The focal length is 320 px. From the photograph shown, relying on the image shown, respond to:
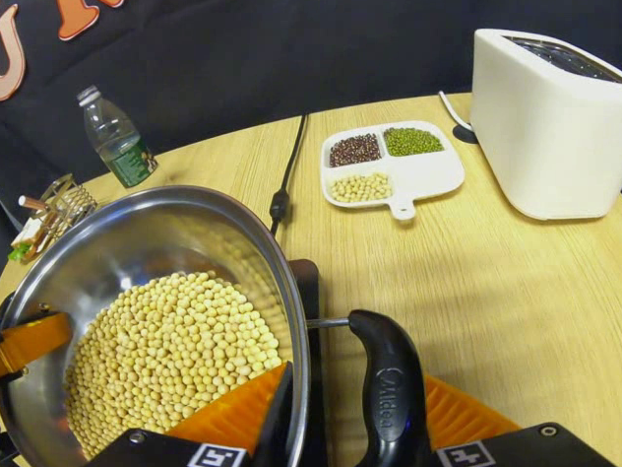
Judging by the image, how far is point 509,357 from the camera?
169mm

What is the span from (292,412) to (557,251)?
24.9cm

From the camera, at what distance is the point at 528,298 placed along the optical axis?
0.20 meters

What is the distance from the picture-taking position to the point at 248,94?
21.34 inches

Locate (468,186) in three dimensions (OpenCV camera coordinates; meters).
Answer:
(0.156, -0.056, 0.294)

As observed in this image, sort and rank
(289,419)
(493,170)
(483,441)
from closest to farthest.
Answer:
1. (483,441)
2. (289,419)
3. (493,170)

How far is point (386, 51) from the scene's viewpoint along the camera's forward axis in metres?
0.47

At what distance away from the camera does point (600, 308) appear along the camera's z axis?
0.17m

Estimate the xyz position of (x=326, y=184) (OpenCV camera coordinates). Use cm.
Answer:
(1.5, -5.7, 32.9)

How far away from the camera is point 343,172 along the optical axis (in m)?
0.33

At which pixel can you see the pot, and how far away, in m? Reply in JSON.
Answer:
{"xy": [149, 266], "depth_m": 0.230}

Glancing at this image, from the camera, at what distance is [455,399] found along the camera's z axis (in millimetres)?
92

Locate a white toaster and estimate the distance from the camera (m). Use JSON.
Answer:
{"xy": [557, 126], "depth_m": 0.174}

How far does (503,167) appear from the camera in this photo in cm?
26.0

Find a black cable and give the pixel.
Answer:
[288,166]

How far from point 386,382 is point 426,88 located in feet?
1.89

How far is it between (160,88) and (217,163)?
10.37 inches

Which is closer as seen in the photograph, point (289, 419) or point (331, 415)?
point (289, 419)

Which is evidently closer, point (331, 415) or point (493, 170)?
point (331, 415)

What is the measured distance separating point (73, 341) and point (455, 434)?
283mm

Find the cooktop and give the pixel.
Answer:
(306, 295)
